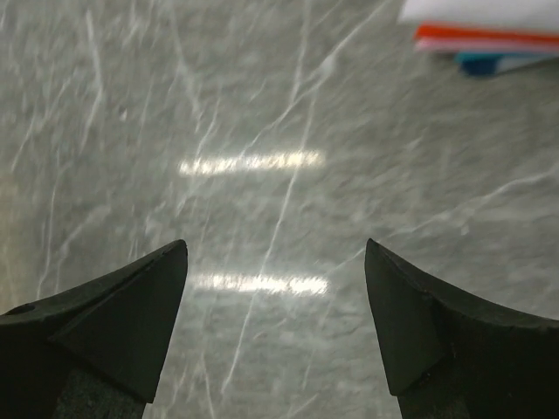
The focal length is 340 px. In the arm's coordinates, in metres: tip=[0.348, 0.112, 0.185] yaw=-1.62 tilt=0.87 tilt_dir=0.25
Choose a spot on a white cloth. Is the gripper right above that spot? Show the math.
White cloth: pixel (534, 15)
Spot straight below the gripper: (346, 217)
Gap right in the image ~ 0.133 m
Gap up in the image ~ 0.146 m
Image right, in the arm's axes = (cos(yaw), sin(yaw)) = (cos(-1.62), sin(-1.62)) = (-0.049, -0.999)
Image up, in the arm's axes = (-sin(yaw), cos(yaw)) = (0.999, -0.049)
Move = gap right * image right + gap up * image up = 0.133 * (-0.049, -0.999) + 0.146 * (0.999, -0.049) = (0.139, -0.140) m
Target = tip + move = (0.348, 0.112) + (0.139, -0.140) = (0.487, -0.028) m
Length of the move = sqrt(0.139**2 + (-0.140)**2) = 0.197 m
Lined up (within 0.02 m)? 0.197 >= 0.02, so no
